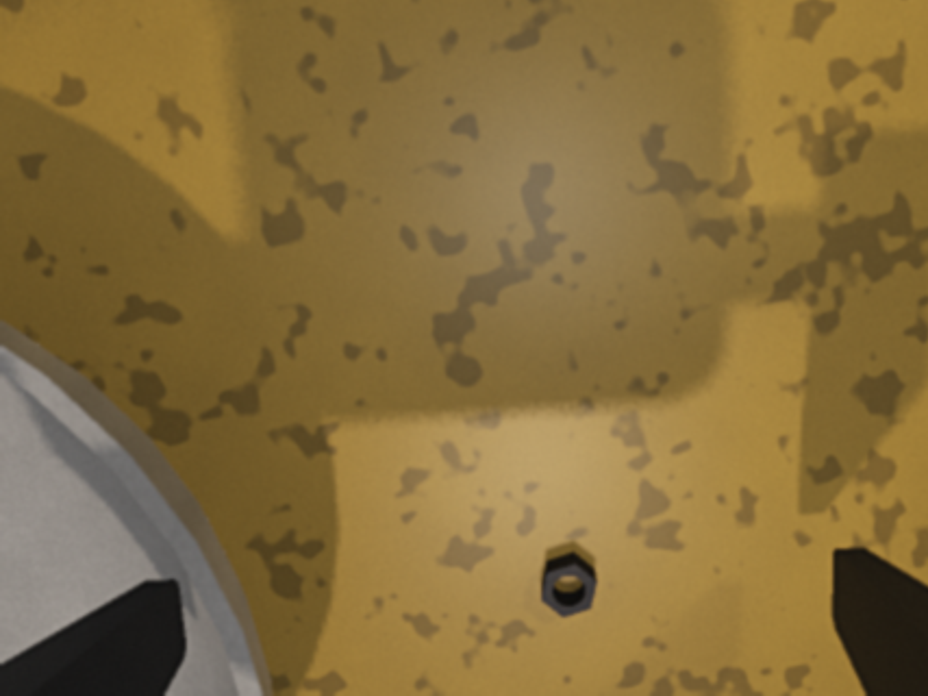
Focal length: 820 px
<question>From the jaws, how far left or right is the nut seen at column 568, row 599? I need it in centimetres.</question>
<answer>Right: 1.0 centimetres</answer>
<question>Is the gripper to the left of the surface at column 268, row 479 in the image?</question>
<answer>Nope</answer>
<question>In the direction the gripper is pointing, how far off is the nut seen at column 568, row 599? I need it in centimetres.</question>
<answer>Approximately 1.8 centimetres</answer>
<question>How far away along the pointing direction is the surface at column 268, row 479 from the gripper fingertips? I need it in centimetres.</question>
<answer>Approximately 1.9 centimetres</answer>
